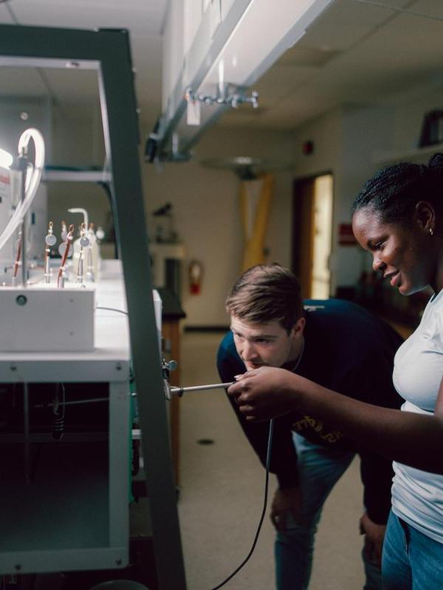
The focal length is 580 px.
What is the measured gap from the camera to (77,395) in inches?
61.6

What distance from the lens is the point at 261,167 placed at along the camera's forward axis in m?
6.89

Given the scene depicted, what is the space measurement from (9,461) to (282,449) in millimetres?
743

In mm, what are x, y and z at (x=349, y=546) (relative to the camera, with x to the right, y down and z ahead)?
(526, 1032, 2371)

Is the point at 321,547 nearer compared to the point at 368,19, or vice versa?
the point at 321,547

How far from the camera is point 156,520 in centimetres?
78

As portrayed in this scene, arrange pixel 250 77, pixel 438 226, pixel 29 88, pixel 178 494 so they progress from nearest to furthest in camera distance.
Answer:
pixel 438 226 < pixel 250 77 < pixel 178 494 < pixel 29 88

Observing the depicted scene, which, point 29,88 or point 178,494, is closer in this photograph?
point 178,494

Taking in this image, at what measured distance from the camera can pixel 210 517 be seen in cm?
260

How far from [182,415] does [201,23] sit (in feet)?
9.01

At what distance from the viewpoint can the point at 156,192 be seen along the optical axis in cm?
679

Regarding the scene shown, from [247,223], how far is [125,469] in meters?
6.17

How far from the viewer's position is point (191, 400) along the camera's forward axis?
14.4 ft

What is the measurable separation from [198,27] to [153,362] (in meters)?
1.54

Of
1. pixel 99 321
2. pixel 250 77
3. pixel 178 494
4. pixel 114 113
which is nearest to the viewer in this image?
pixel 114 113

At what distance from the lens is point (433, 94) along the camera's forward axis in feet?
15.0

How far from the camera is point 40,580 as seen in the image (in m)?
1.84

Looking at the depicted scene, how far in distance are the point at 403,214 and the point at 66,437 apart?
2.91 feet

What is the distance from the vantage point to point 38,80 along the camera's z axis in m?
4.58

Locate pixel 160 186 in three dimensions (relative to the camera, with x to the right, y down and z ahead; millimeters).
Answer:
(-716, -1280, 6785)

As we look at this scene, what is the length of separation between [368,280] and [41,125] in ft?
10.8

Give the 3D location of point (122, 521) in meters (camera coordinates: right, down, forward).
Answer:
(-0.15, 0.34, 0.87)

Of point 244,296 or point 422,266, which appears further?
point 244,296
